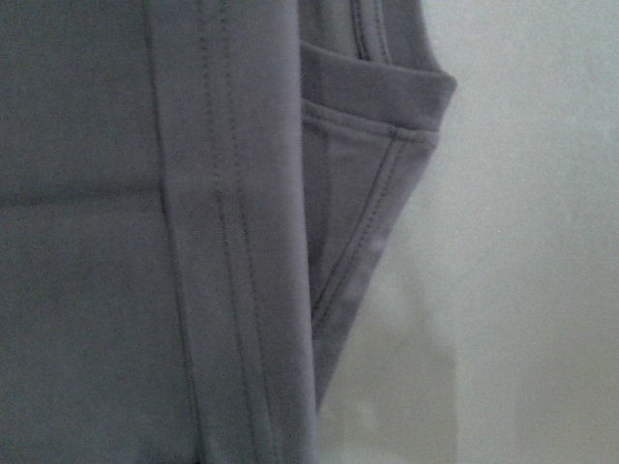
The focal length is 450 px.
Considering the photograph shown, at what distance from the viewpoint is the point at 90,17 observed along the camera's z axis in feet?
0.430

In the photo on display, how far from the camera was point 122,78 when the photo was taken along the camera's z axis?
5.33 inches

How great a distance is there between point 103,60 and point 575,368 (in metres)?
0.192

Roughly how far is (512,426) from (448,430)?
25 millimetres

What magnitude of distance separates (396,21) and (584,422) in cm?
16.0

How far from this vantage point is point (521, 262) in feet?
0.521

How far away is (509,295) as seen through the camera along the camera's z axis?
15.8cm

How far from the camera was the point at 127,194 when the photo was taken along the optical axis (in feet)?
0.474

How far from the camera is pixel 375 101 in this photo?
0.473 feet

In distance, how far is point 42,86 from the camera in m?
0.131

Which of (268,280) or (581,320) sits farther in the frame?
(581,320)

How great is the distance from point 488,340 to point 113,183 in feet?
0.452

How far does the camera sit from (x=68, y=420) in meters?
0.144

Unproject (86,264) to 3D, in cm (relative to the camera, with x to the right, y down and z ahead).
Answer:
(-7.2, 1.1, 14.3)

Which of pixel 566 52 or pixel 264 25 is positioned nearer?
pixel 264 25

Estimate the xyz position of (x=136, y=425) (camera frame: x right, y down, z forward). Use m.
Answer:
(-0.057, 0.064, 0.147)

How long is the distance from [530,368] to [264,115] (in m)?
0.129

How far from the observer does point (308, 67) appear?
0.462 ft

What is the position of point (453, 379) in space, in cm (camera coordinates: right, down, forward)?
(4.9, 5.2, 15.5)

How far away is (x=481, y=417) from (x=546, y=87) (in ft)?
0.390

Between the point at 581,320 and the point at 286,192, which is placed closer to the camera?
the point at 286,192
